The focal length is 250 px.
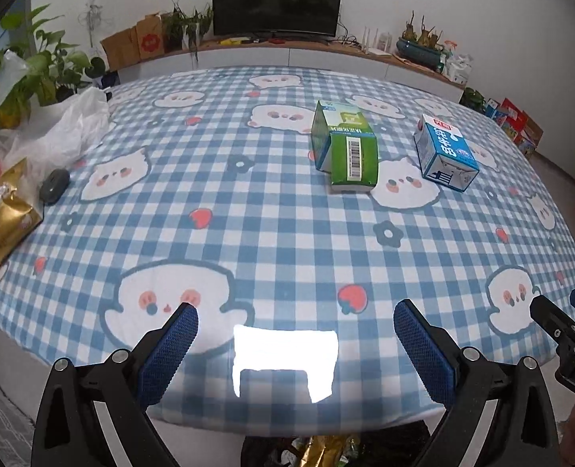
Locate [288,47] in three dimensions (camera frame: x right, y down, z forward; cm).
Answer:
(-0.2, -102.9, 106.5)

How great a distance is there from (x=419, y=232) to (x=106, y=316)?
0.29 metres

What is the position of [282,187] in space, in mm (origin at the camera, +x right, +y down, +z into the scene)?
(-5, -45, 236)

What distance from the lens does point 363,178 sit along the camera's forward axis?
22.0cm

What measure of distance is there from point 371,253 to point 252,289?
102mm

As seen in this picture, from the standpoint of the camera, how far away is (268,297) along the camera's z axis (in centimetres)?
17.2

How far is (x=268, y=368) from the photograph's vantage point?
143 millimetres

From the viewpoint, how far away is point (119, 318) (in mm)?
152

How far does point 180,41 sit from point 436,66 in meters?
1.60

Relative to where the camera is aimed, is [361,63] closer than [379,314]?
No

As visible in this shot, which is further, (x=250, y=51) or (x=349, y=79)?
(x=250, y=51)

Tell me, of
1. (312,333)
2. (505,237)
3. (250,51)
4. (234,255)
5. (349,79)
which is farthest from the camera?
(250,51)

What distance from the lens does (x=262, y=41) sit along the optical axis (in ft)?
3.53

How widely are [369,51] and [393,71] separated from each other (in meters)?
0.19

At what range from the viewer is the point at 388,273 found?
188mm

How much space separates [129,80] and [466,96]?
2.31m

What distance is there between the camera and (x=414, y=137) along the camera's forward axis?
316 millimetres

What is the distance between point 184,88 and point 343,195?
1.267 feet

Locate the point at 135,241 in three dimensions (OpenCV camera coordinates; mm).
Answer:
(-139, 6, 193)

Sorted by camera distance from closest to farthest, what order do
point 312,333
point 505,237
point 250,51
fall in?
1. point 312,333
2. point 505,237
3. point 250,51

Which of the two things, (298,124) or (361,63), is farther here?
(361,63)

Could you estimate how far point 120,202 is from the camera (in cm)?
21.9

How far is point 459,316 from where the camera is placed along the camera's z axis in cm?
16.4
